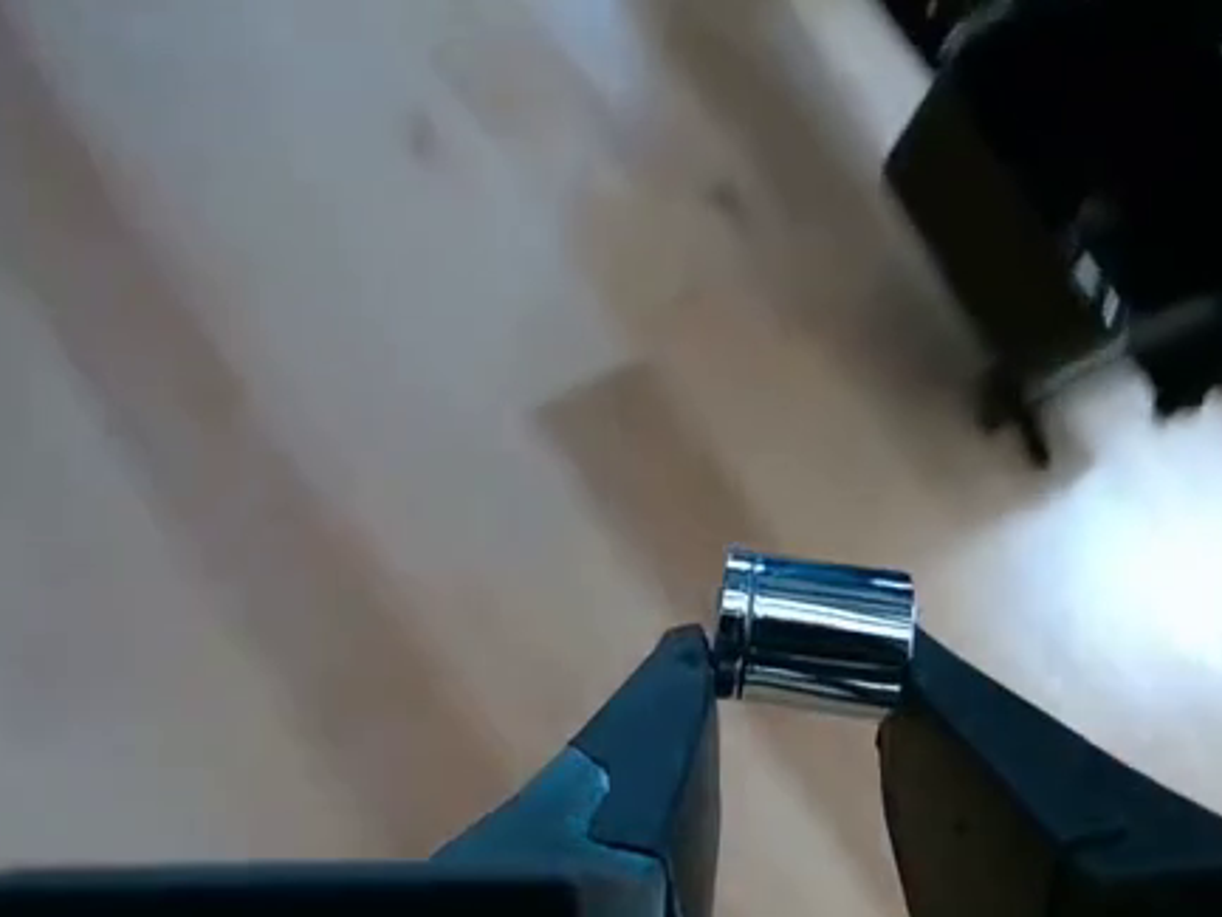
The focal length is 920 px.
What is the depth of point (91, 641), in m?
0.18
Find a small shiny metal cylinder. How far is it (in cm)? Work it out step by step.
Position in the image: (814, 627)
Endpoints: (718, 621), (913, 648)
Size in the image = √((913 - 718)² + (648 - 621)²) = 197 px
Physical size ≈ 2.0 cm
Depth = focal length × physical size / size in the image = 920 × 2.0 / 197 = 9.3 cm
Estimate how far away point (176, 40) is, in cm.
24.6
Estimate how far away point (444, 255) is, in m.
0.25
